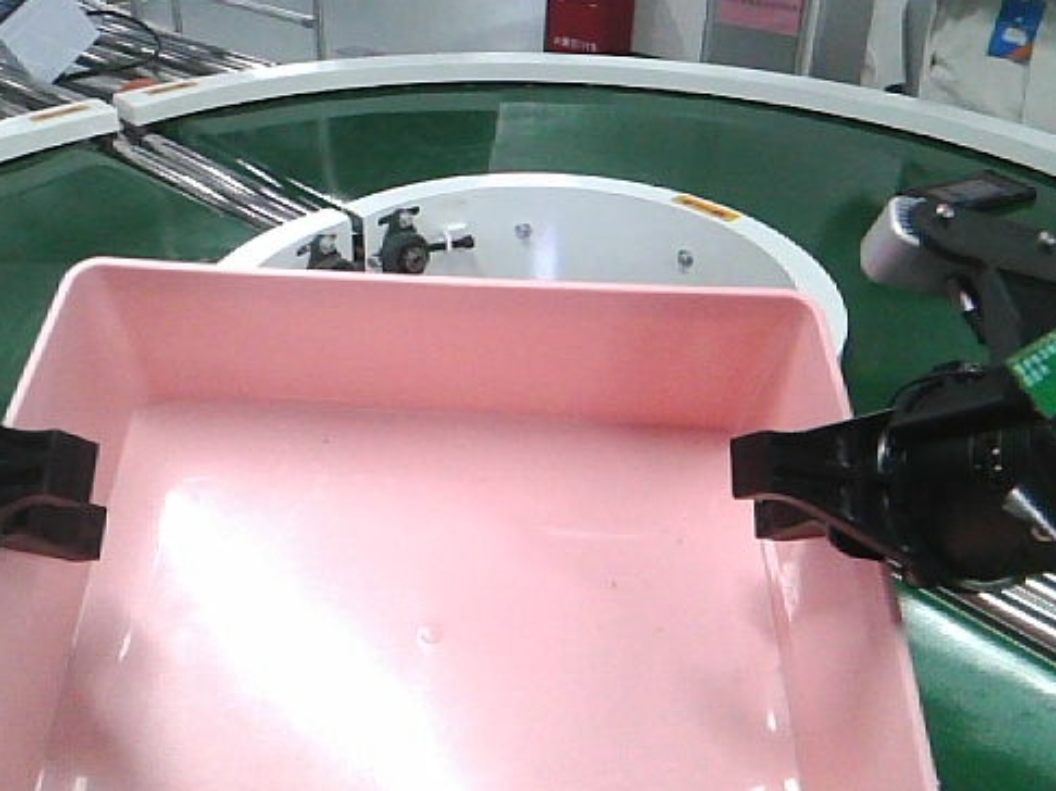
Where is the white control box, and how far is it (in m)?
(40, 29), 1.911 m
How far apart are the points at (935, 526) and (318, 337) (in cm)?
26.6
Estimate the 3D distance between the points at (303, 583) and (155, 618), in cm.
6.4
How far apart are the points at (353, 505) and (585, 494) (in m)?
0.109
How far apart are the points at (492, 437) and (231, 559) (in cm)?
13.5
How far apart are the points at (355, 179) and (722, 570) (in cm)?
101.0
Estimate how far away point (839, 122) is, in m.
1.607
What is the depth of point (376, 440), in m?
0.521
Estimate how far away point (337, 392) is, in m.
0.517
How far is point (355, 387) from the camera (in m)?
0.514
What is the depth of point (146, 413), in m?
0.519
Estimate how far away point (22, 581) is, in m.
0.400
